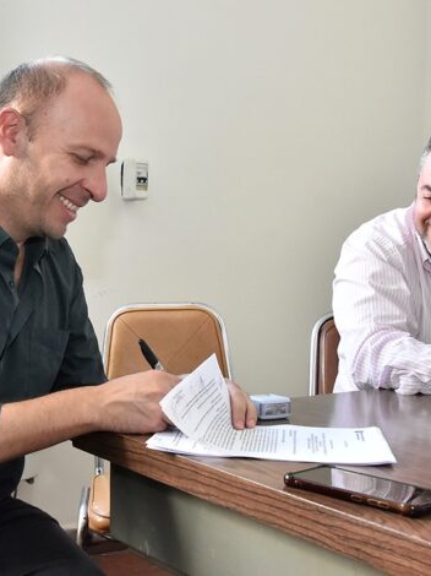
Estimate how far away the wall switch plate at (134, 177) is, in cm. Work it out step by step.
Edges: (134, 159), (134, 200)
Real size ≈ 13.7 cm
Size in pixels = 200 − 159 = 41 px
Focal length ≈ 920 px
Depth = focal length × real size / size in pixels = 920 × 13.7 / 41 = 307.4 cm
